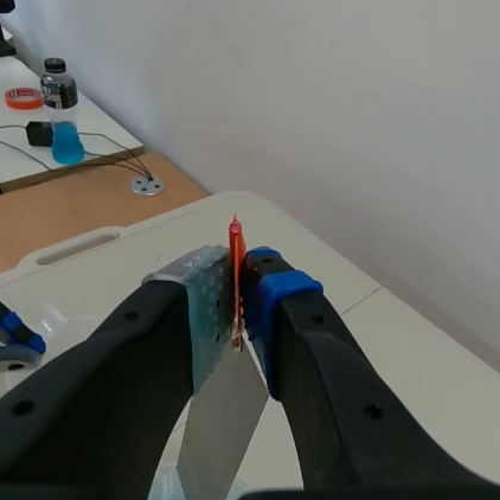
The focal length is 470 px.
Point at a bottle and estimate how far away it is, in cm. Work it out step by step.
Pixel: (58, 85)
Edge pixels: (54, 58), (71, 162)
Size in pixels = sqrt((71 - 54)^2 + (162 - 58)^2) = 105 px
Actual size ≈ 22.5 cm
Depth = focal length * actual size / size in pixels = 470 * 22.5 / 105 = 100.7 cm
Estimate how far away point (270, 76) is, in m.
0.787
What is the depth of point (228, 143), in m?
0.944
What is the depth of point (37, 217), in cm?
90.9
